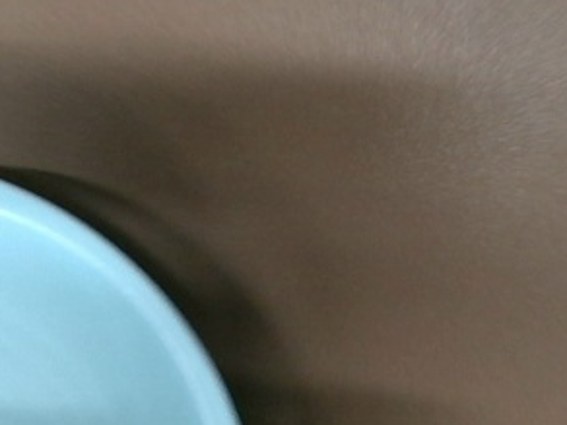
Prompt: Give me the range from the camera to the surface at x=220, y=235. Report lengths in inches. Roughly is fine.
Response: 7 inches

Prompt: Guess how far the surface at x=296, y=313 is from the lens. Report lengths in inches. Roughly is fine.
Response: 7 inches

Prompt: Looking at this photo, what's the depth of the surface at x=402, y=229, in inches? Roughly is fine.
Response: 7 inches

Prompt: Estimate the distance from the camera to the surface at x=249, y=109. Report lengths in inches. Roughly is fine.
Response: 7 inches

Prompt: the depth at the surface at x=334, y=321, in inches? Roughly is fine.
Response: 7 inches

